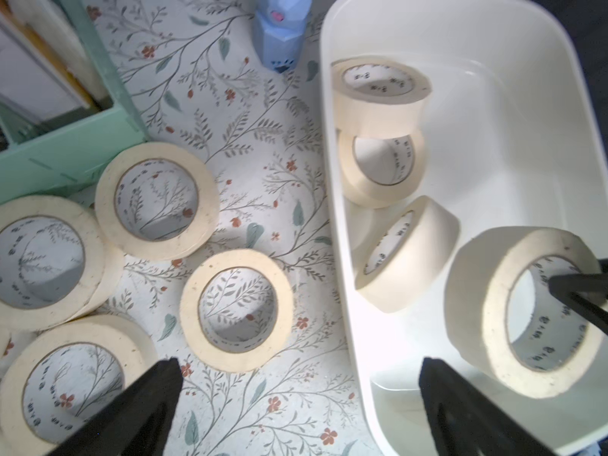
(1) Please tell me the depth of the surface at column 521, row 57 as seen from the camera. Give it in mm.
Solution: 372
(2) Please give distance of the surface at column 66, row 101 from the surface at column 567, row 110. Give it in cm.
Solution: 58.3
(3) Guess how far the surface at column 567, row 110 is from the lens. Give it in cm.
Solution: 34.8
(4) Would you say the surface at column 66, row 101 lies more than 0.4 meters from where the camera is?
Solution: no
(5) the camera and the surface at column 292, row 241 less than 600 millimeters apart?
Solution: yes
